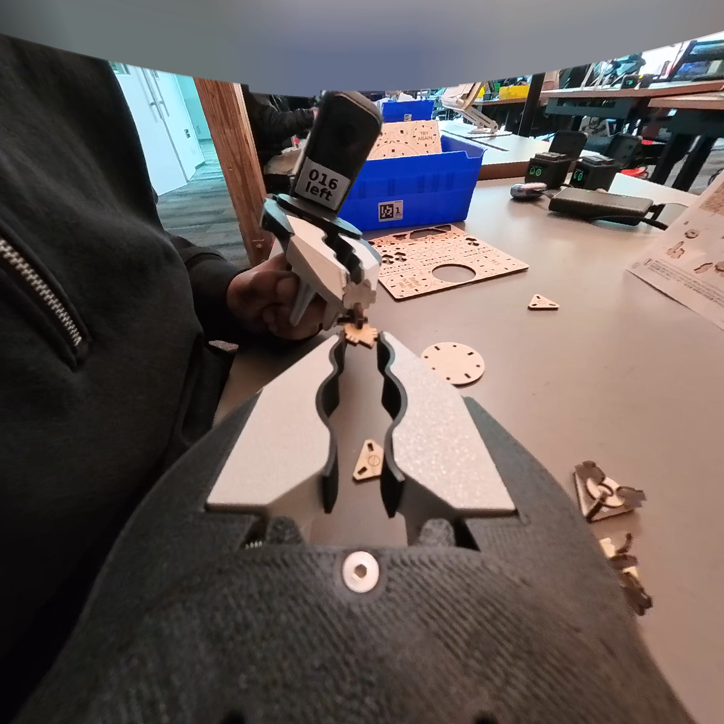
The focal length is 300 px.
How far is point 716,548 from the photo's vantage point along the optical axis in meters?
0.150

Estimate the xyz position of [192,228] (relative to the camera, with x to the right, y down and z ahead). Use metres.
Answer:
(-1.603, -1.264, 2.880)

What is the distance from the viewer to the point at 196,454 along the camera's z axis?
0.075 meters

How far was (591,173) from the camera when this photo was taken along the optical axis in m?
0.563

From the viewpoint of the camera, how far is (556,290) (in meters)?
0.340

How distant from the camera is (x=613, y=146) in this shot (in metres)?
0.583

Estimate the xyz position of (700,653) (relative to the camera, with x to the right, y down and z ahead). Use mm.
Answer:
(138, 119, 124)

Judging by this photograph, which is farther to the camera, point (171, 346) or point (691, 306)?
point (691, 306)

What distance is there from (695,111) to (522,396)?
7.721ft

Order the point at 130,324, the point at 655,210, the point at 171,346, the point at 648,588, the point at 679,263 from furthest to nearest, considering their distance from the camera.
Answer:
the point at 655,210
the point at 679,263
the point at 171,346
the point at 130,324
the point at 648,588

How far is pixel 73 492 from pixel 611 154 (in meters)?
0.878

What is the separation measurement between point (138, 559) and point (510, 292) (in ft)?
1.219

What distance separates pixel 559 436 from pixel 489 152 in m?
0.928

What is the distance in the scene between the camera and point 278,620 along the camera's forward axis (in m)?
0.044

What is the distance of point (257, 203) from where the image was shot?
69.26 inches

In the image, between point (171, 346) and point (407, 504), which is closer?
point (407, 504)

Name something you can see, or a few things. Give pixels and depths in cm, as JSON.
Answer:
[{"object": "table", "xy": [587, 391], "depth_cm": 23.0}, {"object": "blue bin", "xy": [411, 184], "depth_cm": 46.8}, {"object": "short dark peg", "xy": [357, 318], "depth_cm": 14.7}]

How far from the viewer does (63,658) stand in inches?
1.73
